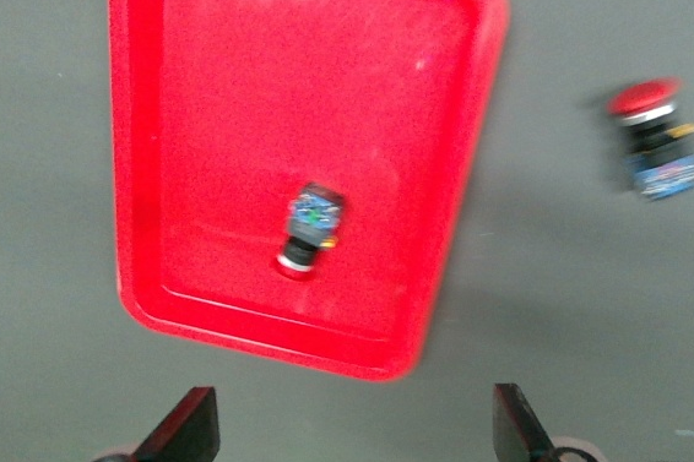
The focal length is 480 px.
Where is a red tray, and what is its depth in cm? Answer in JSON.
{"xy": [278, 63], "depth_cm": 35.0}
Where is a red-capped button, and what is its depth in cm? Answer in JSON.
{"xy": [655, 93], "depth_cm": 31.0}
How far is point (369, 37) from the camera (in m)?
0.337
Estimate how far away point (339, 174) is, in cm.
37.8
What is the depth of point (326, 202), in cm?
35.8
